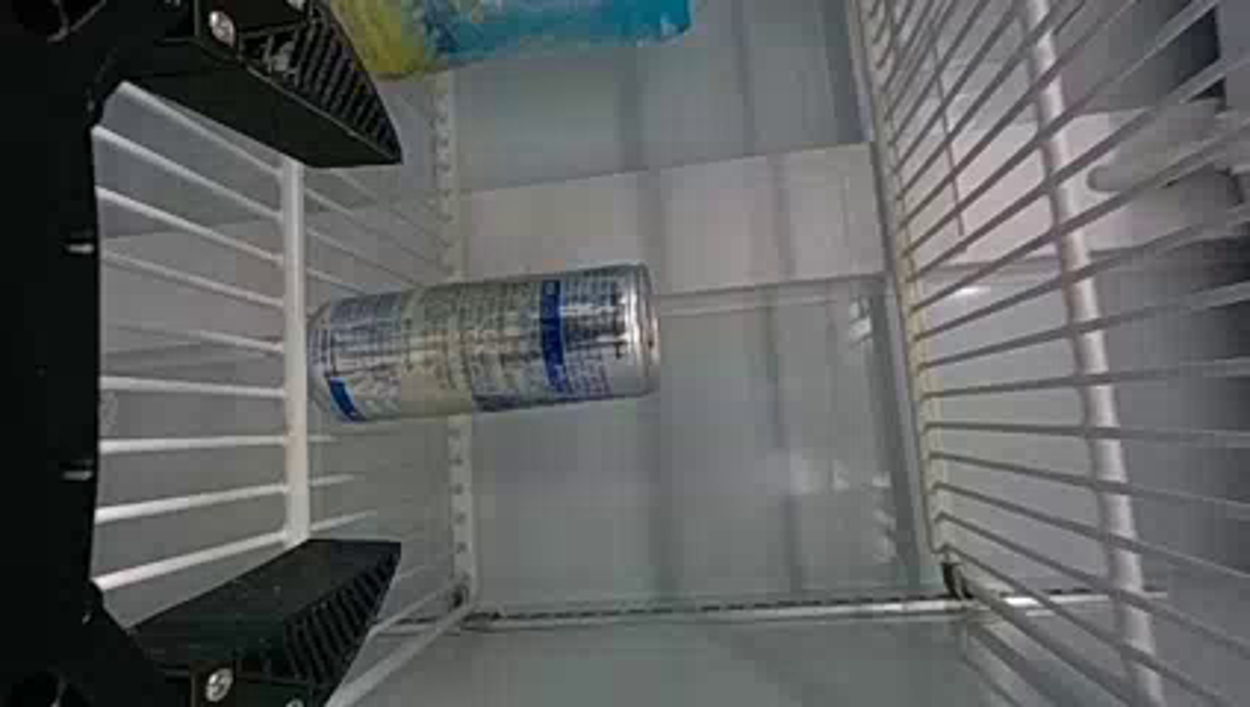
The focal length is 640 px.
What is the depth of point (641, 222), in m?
0.409
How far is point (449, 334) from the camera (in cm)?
23.4
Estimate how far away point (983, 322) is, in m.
0.380
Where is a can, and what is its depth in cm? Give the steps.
Pixel: (540, 340)
Edge pixels: (311, 364), (654, 328)
Span in pixels = sqrt((654 - 311)^2 + (364 - 328)^2) = 345 px
Real span: about 13.1 cm
Distance from the camera = focal length * real span / span in pixels = 640 * 13.1 / 345 = 24.3 cm
